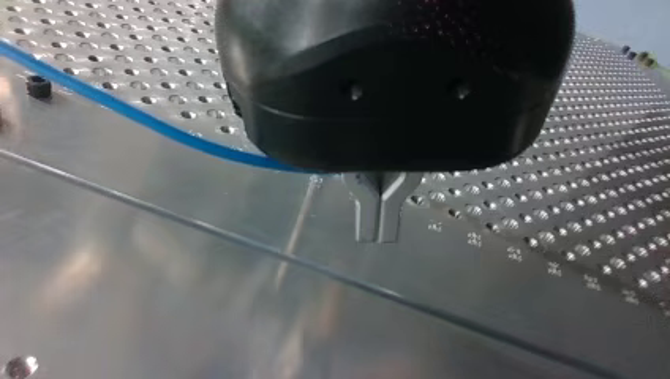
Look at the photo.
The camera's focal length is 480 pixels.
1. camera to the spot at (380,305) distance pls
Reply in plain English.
Close to 17.8 cm.
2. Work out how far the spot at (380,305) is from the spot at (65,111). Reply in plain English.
approx 15.9 cm
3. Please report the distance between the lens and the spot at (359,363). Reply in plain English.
15.5 cm or so.
